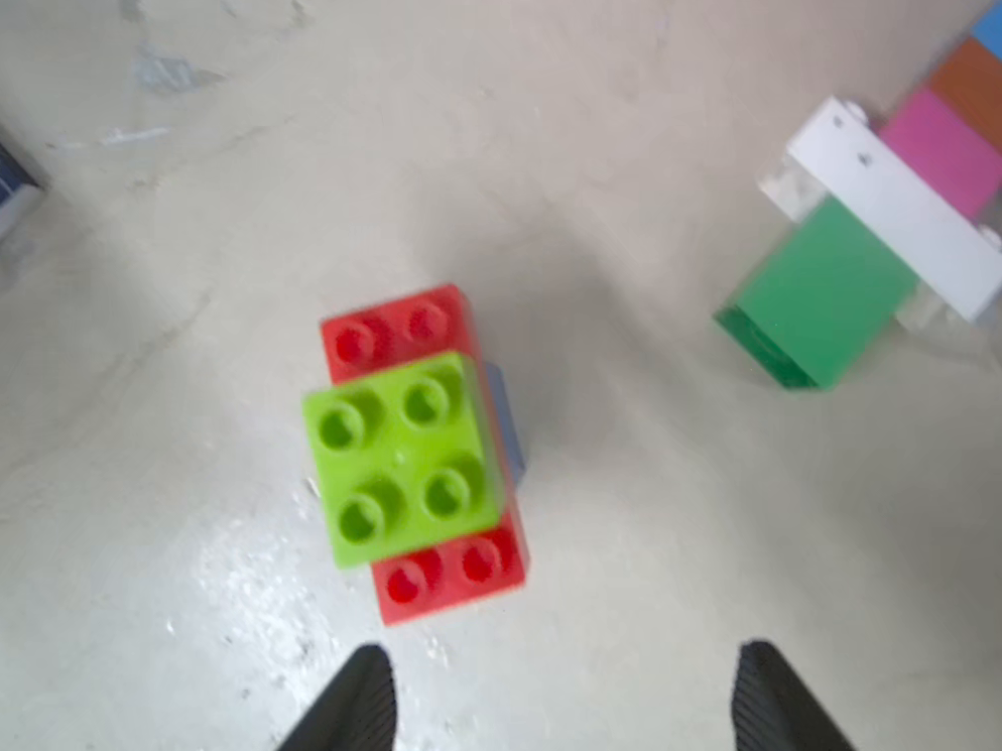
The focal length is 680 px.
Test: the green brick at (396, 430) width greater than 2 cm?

yes

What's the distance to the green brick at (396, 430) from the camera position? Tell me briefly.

13 cm from the camera.

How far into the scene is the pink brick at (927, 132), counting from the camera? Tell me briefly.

The depth is 18 cm.

